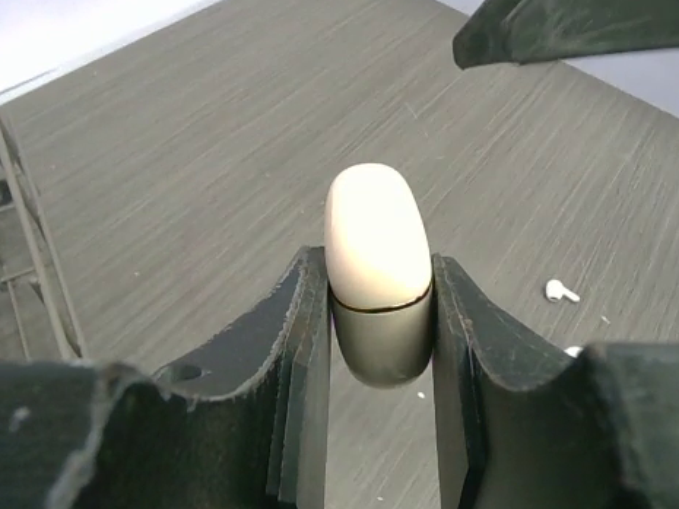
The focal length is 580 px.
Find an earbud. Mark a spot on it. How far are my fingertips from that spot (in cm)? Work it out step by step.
Where the fingertips would meet: pixel (382, 267), depth: about 14.9 cm
Earbud: pixel (380, 267), depth: about 11.6 cm
Forward = object depth - fingertip depth = 11.6 - 14.9 = -3.3 cm
Right of the fingertips: about 0.0 cm
Down from the fingertips: about -0.4 cm
Distance = sqrt(forward^2 + right^2 + down^2) = sqrt((-3.3)^2 + 0.0^2 + (-0.4)^2) = 3.3 cm
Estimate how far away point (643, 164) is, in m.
0.662
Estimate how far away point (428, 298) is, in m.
0.122
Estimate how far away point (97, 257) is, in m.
0.480
